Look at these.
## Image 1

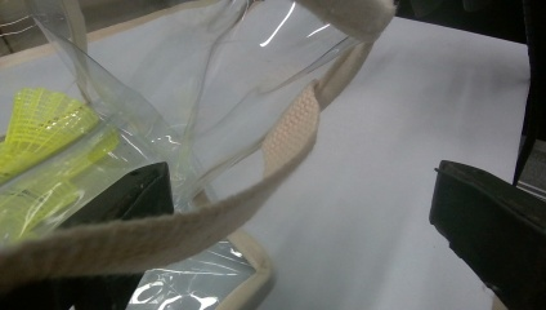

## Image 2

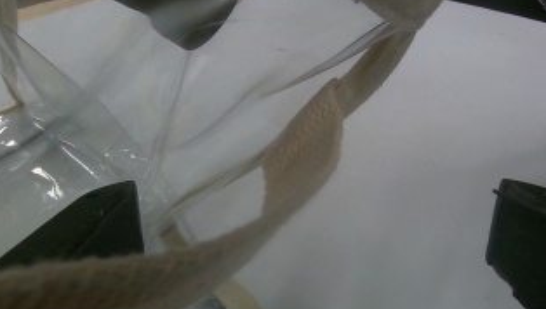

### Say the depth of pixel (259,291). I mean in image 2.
Maybe 6.8 inches.

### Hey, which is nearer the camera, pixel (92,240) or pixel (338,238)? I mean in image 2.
Pixel (92,240), by the look of it.

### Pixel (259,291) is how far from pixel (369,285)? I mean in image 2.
Approximately 2.1 inches.

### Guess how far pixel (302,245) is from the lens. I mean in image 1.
Depth: 6.9 inches.

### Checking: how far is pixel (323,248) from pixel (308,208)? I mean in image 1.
Estimated: 1.2 inches.

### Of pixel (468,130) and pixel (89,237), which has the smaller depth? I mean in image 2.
It looks like pixel (89,237) is nearer.

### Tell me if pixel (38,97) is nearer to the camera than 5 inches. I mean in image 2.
No

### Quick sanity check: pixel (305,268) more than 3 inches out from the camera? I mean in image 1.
Yes

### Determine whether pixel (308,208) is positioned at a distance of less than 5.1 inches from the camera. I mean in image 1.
No

